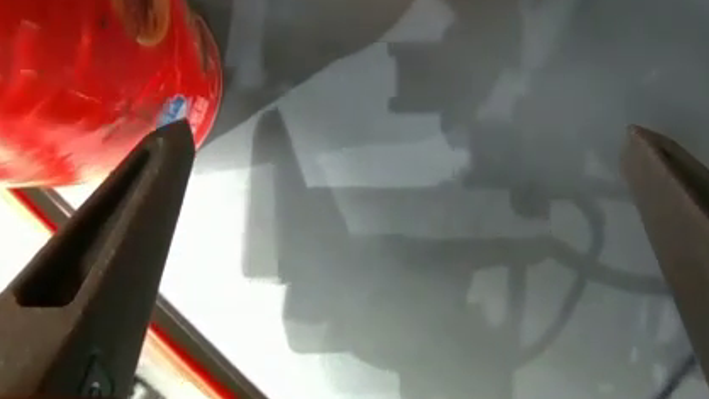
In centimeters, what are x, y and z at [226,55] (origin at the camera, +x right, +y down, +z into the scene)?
(-4.6, -5.2, 19.6)

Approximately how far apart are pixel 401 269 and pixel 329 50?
8.3 cm

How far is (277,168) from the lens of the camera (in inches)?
7.74

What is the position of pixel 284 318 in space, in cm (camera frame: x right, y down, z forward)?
(-2.4, 4.1, 19.5)

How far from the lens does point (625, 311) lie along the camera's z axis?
0.210 metres

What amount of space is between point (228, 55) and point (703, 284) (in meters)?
0.160

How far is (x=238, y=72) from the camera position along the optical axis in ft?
0.643

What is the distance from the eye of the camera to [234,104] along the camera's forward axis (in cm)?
19.5

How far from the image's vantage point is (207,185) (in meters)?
0.194

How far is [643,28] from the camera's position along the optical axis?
0.706 ft

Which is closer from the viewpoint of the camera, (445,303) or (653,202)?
(653,202)

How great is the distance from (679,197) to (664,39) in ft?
0.488

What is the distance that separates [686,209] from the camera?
0.322 ft

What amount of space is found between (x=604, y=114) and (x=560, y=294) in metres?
0.072

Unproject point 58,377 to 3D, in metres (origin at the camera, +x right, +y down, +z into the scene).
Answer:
(-0.037, 0.022, 0.073)

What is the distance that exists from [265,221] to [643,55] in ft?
0.532

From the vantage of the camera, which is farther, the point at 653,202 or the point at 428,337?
the point at 428,337

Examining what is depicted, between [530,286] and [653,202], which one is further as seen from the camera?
[530,286]

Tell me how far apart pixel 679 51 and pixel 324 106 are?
0.146m

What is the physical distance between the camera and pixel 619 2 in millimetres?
215

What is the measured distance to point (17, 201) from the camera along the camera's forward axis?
18.7 cm
